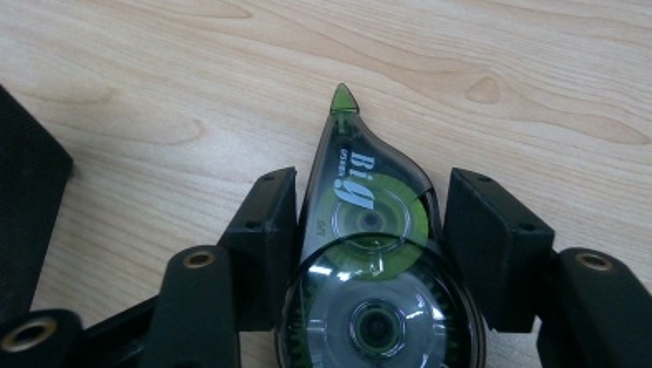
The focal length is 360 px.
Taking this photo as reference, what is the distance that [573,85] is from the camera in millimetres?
136

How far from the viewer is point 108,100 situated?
0.139 meters

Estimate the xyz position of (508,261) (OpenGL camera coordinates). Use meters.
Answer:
(0.035, -0.015, -0.068)

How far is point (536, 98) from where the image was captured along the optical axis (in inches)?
5.24

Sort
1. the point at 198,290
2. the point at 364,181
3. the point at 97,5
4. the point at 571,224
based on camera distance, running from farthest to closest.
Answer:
the point at 97,5 → the point at 571,224 → the point at 364,181 → the point at 198,290

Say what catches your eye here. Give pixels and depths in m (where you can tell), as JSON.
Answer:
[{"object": "black pouch", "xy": [19, 199], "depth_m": 0.096}, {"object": "clear correction tape dispenser", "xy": [370, 257]}]

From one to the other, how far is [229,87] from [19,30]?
0.339 ft

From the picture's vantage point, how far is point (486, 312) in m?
0.075

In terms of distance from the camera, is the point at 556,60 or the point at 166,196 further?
the point at 556,60

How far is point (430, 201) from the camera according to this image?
88 mm

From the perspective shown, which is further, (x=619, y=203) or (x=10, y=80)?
(x=10, y=80)

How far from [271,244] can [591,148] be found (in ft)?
0.385

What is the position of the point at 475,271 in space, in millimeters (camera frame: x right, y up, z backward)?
(33, -19, -79)

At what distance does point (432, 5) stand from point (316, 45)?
0.058 m

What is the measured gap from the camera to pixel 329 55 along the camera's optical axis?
14.8cm

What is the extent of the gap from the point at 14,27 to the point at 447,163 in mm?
193

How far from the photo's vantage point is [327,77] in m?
0.142

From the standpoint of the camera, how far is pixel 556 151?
0.122 metres
